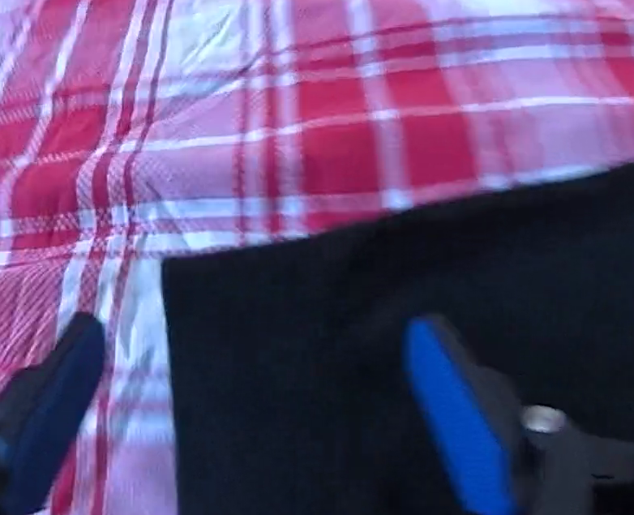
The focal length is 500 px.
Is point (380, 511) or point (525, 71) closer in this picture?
point (380, 511)

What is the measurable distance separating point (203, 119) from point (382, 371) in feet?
0.43

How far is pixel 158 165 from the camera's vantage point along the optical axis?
0.646 ft

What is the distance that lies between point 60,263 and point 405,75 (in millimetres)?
172

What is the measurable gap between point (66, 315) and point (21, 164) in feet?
0.28

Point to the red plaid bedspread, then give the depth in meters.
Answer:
(271, 2), 0.247 meters

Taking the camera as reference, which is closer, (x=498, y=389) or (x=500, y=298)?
(x=498, y=389)

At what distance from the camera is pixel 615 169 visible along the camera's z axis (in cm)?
18.7

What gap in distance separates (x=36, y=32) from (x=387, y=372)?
0.921 ft

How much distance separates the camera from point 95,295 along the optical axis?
171 millimetres

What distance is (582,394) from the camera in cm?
14.7

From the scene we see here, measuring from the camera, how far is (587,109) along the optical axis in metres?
0.20

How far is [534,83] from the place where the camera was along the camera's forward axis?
0.21 m

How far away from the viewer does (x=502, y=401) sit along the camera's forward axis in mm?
83

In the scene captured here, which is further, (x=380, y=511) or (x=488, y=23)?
(x=488, y=23)

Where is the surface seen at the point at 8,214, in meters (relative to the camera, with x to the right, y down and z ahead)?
(-0.134, -0.015, 0.186)

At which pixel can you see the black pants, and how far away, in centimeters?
(554, 327), 15.8 centimeters

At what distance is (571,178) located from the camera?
187 mm

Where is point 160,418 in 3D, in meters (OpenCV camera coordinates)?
(-0.049, 0.054, 0.151)
